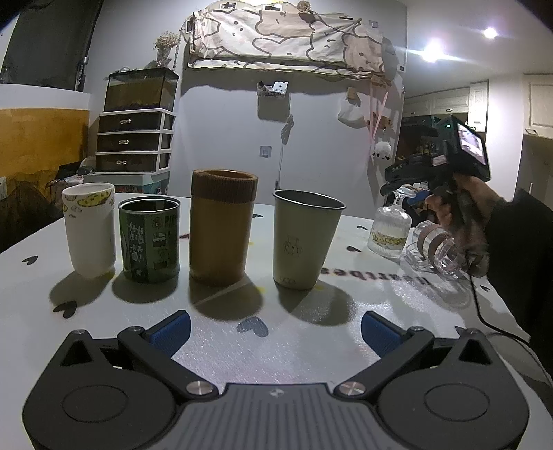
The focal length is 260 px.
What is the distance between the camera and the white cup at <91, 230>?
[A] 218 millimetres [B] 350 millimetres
[A]
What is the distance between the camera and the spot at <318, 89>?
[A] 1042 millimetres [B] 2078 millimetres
[A]
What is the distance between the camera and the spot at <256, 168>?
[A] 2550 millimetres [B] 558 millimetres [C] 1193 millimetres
[C]
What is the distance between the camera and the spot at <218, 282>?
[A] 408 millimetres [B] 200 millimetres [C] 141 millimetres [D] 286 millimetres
[D]
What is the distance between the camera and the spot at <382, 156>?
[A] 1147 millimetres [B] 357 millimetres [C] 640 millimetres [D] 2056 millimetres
[A]
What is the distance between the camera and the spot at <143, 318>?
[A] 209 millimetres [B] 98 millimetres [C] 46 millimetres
[A]
